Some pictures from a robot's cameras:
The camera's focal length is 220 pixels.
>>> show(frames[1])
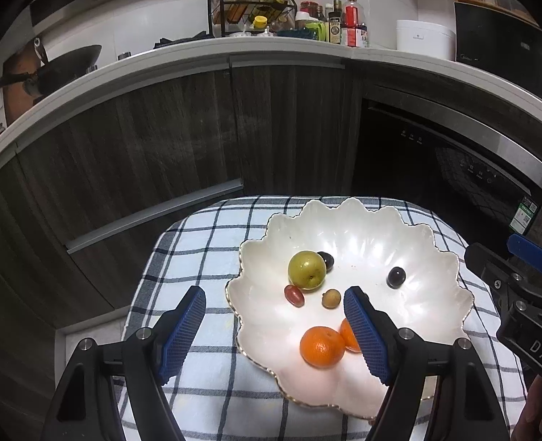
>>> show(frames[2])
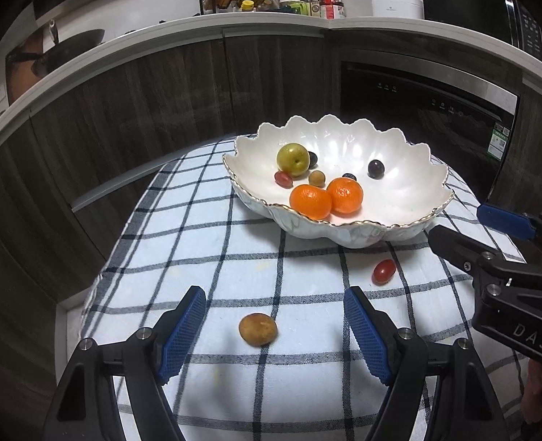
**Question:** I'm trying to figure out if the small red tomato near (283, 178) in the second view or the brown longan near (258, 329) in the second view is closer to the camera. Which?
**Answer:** the brown longan

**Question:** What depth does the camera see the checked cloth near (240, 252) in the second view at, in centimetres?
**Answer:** roughly 23.0 cm

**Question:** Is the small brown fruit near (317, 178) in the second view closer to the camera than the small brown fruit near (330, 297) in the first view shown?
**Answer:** no

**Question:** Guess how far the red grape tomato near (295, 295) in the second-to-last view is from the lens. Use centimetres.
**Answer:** roughly 25.7 cm

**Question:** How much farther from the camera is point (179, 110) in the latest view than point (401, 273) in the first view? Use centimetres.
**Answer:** 27.8 cm

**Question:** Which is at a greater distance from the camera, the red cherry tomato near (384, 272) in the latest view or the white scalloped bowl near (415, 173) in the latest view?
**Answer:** the white scalloped bowl

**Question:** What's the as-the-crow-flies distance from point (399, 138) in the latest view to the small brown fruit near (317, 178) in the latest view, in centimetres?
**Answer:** roughly 16.6 cm

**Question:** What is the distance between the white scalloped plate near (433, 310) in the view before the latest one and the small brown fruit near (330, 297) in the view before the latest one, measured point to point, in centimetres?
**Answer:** roughly 14.4 cm

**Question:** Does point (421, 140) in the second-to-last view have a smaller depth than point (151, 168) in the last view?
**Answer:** yes

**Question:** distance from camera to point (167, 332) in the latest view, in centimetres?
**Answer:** roughly 7.3 cm

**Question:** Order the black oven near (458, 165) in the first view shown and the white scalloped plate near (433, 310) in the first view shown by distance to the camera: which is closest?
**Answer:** the white scalloped plate

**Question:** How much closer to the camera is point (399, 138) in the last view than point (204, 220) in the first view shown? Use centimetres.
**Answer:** 10.3 cm

